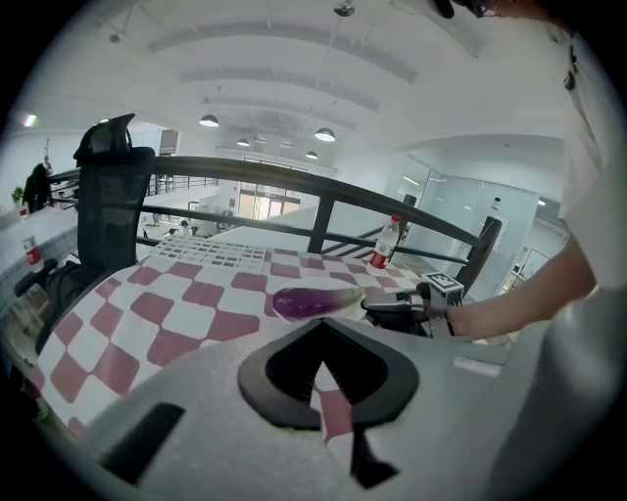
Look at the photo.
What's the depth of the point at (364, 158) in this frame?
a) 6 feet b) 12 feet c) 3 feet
b
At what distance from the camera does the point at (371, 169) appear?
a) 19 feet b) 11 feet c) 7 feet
b
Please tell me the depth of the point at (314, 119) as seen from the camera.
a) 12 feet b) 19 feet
a
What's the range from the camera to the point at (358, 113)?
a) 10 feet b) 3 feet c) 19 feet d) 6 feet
a
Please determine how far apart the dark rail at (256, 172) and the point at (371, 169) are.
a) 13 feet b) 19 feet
a
